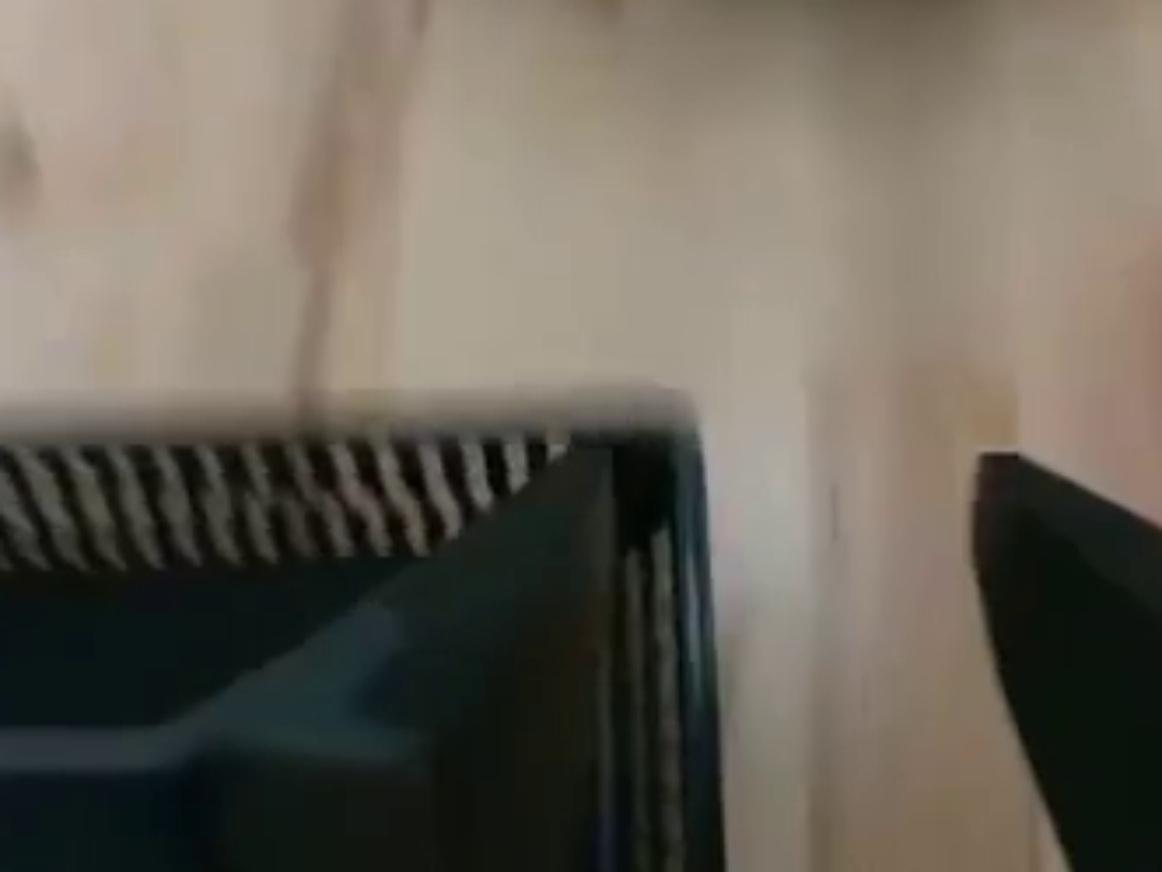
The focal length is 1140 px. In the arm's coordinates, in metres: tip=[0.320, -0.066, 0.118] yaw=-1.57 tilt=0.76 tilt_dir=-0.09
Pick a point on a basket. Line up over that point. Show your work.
Basket: at (92, 590)
Going straight down, the gripper lands at: (716, 616)
Offset right in the image ≈ -0.116 m
Offset up in the image ≈ 0.009 m
Image right, in the arm's axes = (cos(yaw), sin(yaw)) = (cos(-1.57), sin(-1.57)) = (0.001, -1.000)
Image up, in the arm's axes = (-sin(yaw), cos(yaw)) = (1.000, 0.001)
Move = offset right × image right + offset up × image up = -0.116 × (0.001, -1.000) + 0.009 × (1.000, 0.001) = (0.009, 0.116) m
New position = tip + move = (0.320, -0.066) + (0.009, 0.116) = (0.329, 0.050) m
Length of the move = √(0.009² + 0.116²) = 0.116 m
Lined up before the move (within 0.02 m)? 0.116 ≥ 0.02, so no
